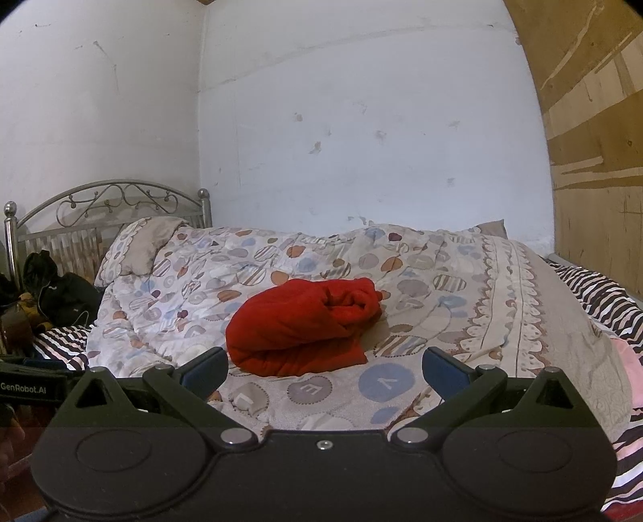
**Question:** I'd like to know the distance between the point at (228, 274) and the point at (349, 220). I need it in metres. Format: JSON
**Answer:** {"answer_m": 1.035}

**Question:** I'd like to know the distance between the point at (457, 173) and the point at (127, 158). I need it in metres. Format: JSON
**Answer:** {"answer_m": 1.856}

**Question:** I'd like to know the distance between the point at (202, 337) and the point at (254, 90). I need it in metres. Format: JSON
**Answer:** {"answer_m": 1.835}

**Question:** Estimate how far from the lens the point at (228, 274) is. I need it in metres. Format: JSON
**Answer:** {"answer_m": 0.772}

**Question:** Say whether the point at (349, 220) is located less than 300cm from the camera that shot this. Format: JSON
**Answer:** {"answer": true}

